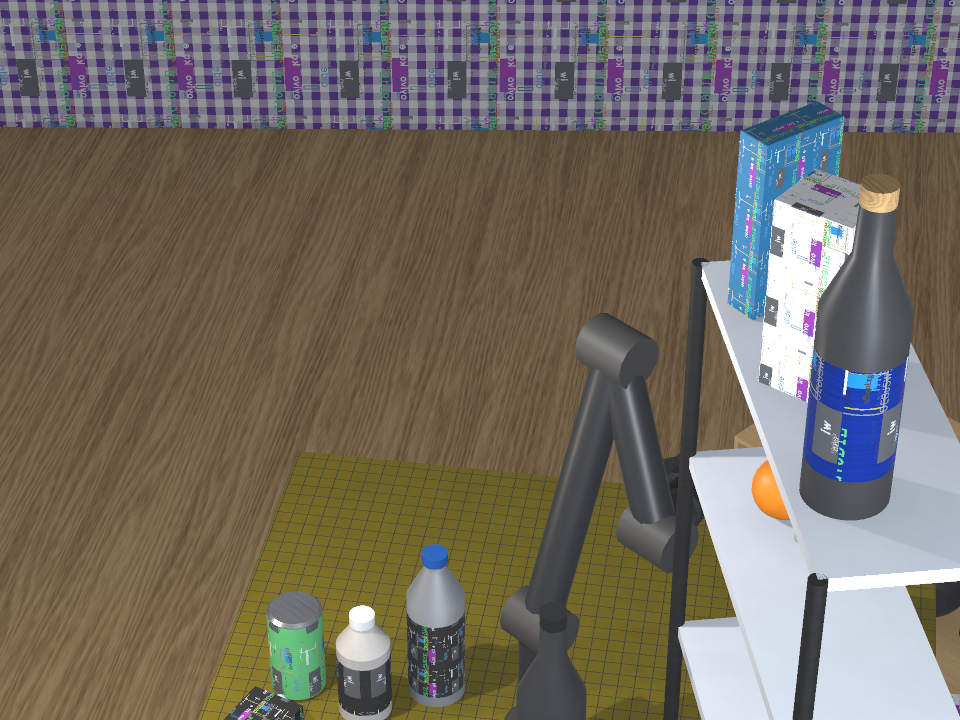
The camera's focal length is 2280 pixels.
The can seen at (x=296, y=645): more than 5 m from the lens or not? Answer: Nope
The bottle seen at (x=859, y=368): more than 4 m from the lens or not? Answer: Nope
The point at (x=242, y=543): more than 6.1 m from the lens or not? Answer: Nope
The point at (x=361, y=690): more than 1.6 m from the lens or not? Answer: Yep
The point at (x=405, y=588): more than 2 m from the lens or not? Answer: Yep
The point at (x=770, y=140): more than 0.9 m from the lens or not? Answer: Yep
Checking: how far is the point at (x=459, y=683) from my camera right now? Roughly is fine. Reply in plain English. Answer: The camera sees the point at (x=459, y=683) at a depth of 2.7 m.
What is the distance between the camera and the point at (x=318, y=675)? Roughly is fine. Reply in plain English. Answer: The distance between the lens and the point at (x=318, y=675) is 2.7 m.
